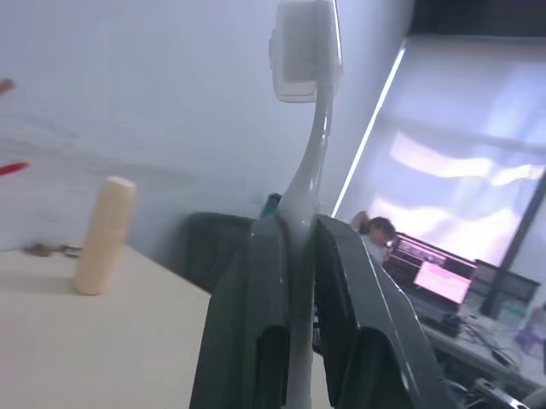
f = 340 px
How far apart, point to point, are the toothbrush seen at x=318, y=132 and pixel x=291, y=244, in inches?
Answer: Roughly 1.7 in.
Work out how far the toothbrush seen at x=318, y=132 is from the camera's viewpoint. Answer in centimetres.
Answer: 11.3 cm from the camera.
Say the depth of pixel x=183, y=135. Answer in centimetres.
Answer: I'd estimate 88.1 cm.
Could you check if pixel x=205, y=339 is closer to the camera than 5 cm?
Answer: nope
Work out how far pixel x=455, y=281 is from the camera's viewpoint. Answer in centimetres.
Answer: That's 144.7 cm.
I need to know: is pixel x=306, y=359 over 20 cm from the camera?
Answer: nope
